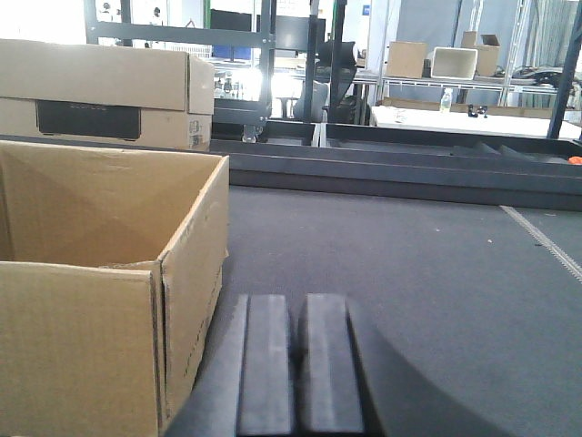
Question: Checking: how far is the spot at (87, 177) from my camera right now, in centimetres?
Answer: About 61.1 cm.

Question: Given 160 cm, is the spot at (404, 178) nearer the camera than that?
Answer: Yes.

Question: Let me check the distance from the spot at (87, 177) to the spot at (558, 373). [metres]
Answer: About 0.636 m.

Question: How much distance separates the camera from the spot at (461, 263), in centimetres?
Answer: About 77.2 cm.

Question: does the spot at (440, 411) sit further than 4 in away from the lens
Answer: No.

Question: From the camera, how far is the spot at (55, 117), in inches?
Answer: About 44.7 in.

